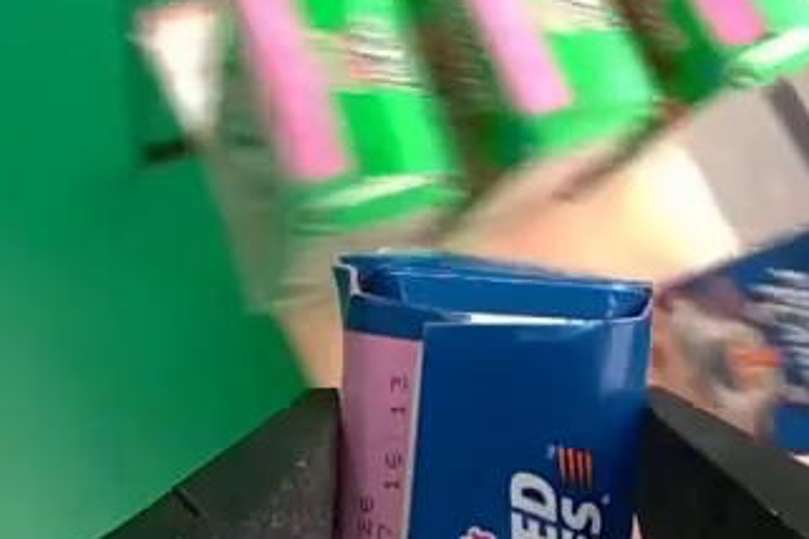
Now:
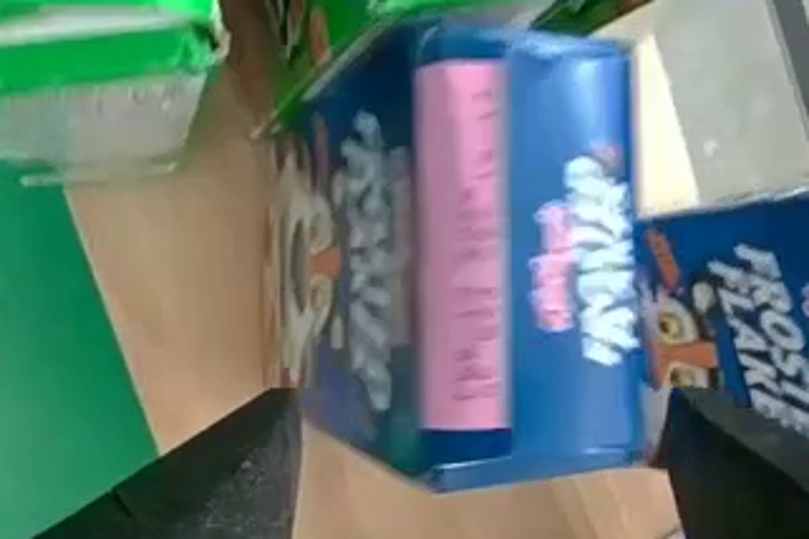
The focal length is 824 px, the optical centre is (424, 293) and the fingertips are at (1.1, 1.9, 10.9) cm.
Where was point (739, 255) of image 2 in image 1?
[776, 276]
